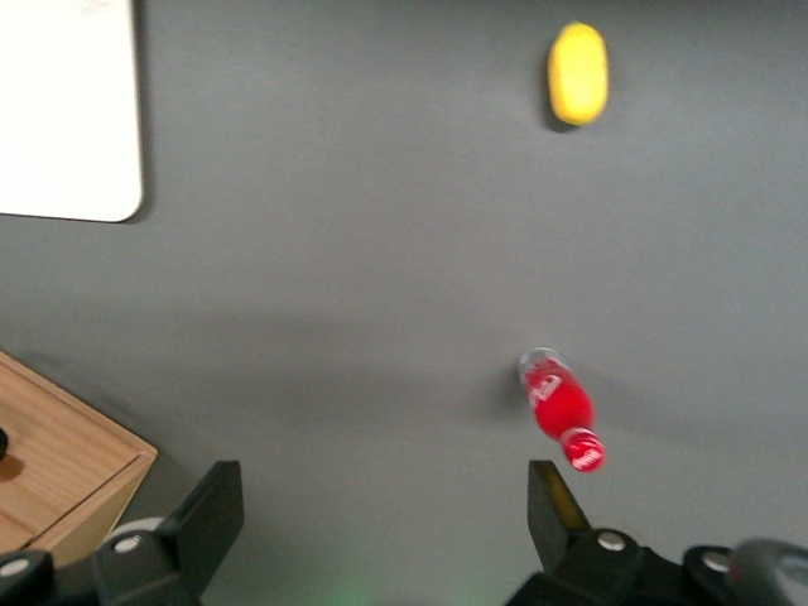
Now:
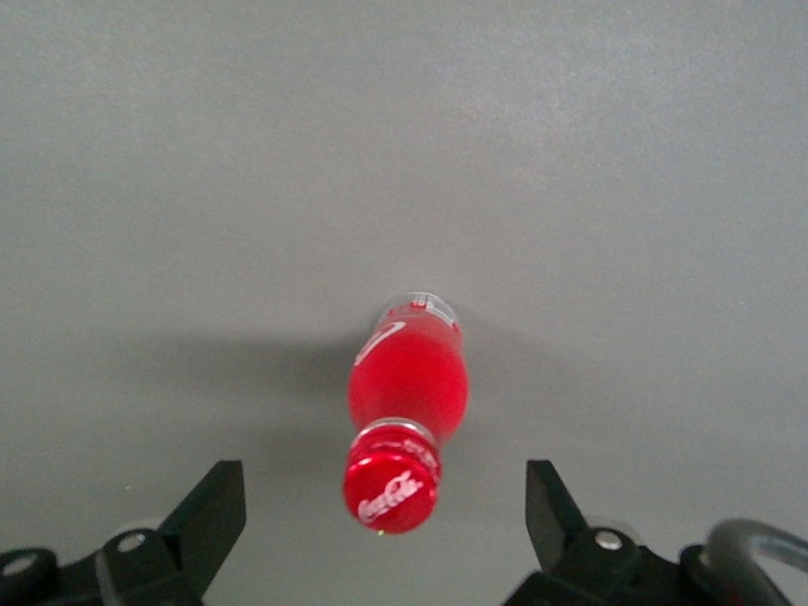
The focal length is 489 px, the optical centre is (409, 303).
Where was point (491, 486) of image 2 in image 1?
hidden
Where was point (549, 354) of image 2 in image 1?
[615, 384]
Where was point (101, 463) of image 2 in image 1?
[344, 441]
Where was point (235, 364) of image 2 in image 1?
[432, 385]
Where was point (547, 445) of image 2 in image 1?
[611, 435]
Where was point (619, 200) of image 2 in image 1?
[660, 300]
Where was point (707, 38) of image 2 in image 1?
[714, 216]
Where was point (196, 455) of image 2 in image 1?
[402, 437]
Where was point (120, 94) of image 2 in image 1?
[380, 235]
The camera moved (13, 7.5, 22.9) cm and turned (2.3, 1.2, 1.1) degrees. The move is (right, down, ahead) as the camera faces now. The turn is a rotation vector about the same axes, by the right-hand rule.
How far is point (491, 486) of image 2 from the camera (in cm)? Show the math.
In image 1: hidden, so can't triangulate
Depth ~ 32.9 cm
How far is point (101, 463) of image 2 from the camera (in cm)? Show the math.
In image 1: (344, 441)
Lens distortion: small
Corrected for the turn = (344, 441) rotated by (-2.3, -1.2, -1.1) degrees = (336, 464)
Shift in x = 336 - 101 = 235 px
Pixels from centre = 336 - 409 = -73 px
Depth = (focal length * move right - pixels from centre * move ahead) / shift = (489 * 13 - (-73) * 22.9) / 235 = (6357 - (-1671.7)) / 235 = 8028.7 / 235 = 34.2 cm
